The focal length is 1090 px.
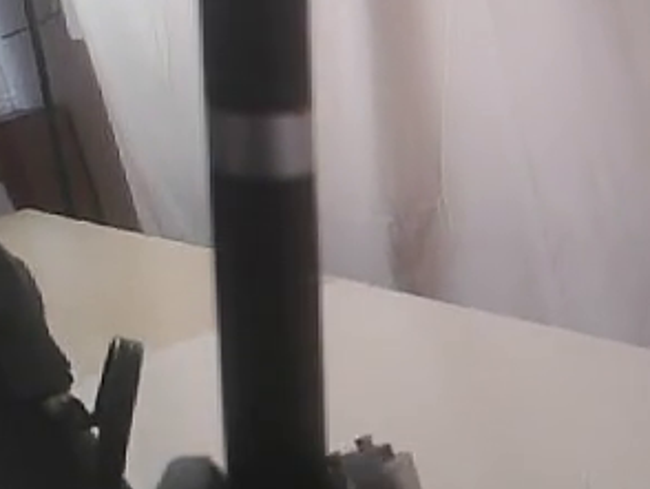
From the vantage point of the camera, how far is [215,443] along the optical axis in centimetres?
73.0

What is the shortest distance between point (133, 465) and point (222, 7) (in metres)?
0.68

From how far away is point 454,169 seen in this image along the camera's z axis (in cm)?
105.8

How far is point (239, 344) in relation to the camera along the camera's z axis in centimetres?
9.7

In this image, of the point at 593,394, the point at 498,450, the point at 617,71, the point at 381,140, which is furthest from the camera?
the point at 381,140

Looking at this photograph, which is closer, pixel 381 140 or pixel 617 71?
pixel 617 71

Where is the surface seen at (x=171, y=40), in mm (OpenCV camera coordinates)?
(-240, -318, 1695)

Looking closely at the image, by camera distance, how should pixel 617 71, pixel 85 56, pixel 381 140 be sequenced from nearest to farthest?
pixel 617 71, pixel 381 140, pixel 85 56

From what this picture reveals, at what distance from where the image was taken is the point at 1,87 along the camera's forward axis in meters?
3.45

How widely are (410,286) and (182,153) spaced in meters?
0.72

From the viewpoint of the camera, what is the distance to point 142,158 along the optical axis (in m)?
2.05

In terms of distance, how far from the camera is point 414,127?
1100 mm

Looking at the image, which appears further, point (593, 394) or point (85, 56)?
point (85, 56)

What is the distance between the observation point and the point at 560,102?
89.1 centimetres

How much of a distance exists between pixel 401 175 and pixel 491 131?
181 millimetres

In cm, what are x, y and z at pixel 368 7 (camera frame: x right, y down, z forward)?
(4.3, -23.9, 110.9)

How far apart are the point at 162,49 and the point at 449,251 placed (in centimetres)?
81.1

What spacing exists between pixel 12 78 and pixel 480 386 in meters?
2.91

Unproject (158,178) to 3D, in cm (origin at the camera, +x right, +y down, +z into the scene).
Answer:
(-30.8, -12.2, 199.2)

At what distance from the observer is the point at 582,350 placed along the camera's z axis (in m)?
0.74

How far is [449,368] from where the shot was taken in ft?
2.51

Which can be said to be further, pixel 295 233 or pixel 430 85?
pixel 430 85

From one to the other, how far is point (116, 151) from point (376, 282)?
3.636 feet
